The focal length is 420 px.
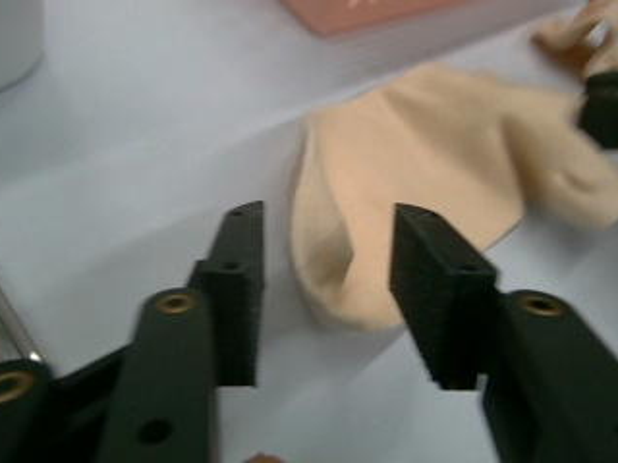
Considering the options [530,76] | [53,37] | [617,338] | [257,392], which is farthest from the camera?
[530,76]

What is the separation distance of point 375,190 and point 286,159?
0.04m

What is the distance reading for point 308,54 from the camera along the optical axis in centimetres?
19.5

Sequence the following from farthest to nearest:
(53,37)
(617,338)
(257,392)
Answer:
(617,338) > (53,37) > (257,392)

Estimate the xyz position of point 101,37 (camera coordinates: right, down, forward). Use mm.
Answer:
(-80, -75, 157)

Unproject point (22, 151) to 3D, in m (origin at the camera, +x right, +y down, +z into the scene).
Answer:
(-0.087, -0.024, 0.122)

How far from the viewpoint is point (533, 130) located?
6.81 inches

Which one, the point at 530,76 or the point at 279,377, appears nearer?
the point at 279,377

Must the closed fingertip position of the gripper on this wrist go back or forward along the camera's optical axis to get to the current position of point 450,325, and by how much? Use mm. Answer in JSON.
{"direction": "back", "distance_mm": 40}

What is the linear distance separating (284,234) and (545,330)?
8.2 cm

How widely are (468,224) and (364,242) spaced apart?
5.4 centimetres

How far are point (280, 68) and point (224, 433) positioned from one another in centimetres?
14.6

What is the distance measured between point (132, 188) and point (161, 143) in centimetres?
2.1

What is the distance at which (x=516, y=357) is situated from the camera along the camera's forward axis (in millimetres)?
62

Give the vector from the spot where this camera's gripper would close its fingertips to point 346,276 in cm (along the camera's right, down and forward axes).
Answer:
(0.7, 0.6, 1.2)

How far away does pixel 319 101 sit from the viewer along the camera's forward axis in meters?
0.18

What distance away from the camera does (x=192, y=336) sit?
2.46 inches

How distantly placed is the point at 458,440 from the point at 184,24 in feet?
0.61

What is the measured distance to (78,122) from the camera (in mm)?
134

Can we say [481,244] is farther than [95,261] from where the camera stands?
Yes

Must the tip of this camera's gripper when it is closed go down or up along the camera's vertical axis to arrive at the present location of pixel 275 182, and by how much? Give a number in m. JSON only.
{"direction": "up", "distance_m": 0.025}

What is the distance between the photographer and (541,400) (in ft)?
0.18

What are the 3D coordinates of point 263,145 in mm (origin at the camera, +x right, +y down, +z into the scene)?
(-17, -32, 157)

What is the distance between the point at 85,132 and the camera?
5.26 inches

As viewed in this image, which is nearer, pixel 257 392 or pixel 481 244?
pixel 257 392

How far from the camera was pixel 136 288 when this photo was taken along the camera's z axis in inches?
4.50

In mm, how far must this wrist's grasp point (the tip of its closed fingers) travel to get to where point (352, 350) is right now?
33
